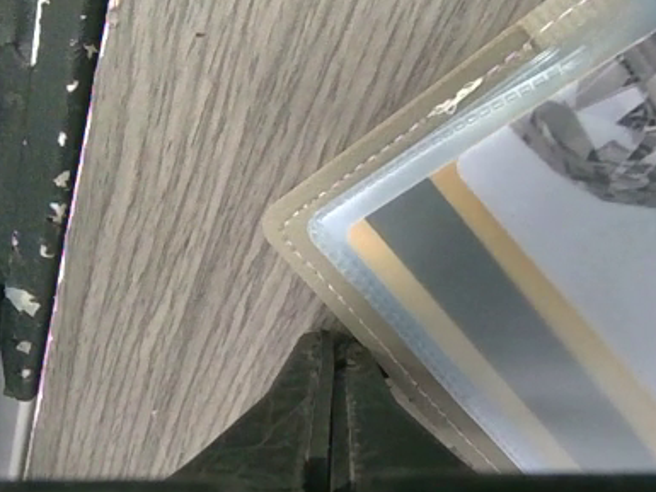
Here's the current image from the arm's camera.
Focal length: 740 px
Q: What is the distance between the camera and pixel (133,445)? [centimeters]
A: 19.3
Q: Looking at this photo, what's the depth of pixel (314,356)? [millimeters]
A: 130
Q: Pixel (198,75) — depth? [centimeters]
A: 12.6
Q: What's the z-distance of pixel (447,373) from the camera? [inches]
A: 5.4
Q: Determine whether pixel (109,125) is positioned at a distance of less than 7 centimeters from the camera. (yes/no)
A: no
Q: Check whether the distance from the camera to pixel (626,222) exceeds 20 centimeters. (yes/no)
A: no
